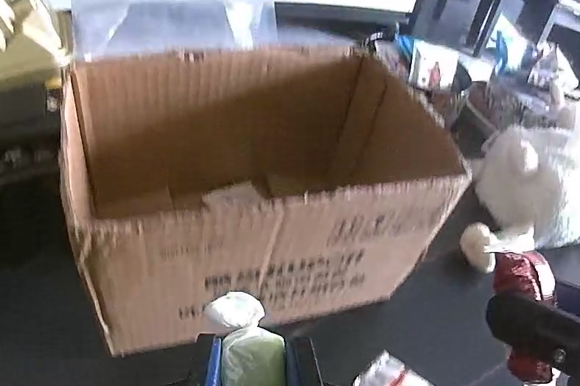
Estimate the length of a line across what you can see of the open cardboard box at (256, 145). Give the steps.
Real size ~ 20.6 cm
Opposite edges: (238, 49), (289, 323)
Size in the image = sqrt((289 - 238)**2 + (323 - 49)**2) = 279 px
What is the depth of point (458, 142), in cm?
53.5
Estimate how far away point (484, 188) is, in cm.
45.1
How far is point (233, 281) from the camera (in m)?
0.27
